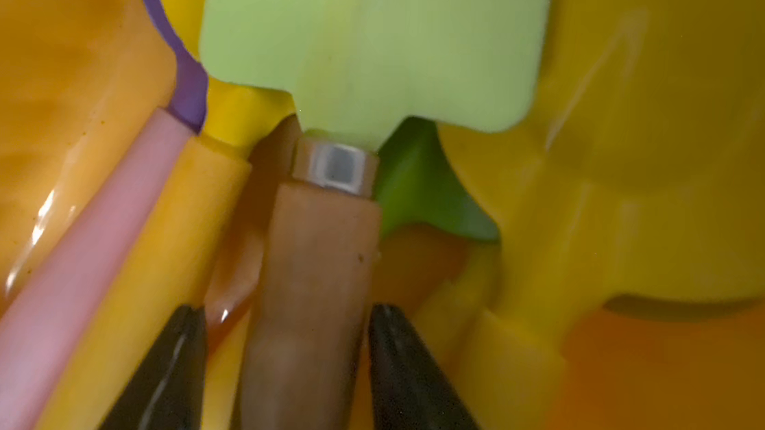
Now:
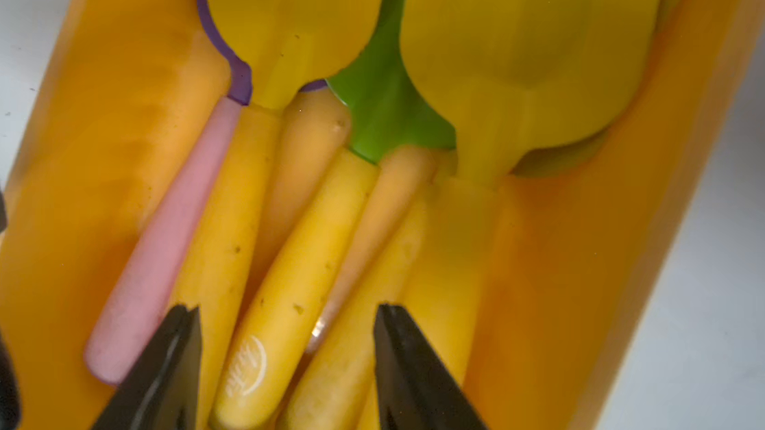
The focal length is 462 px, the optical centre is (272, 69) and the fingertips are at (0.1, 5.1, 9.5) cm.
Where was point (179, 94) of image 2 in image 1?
[96, 86]
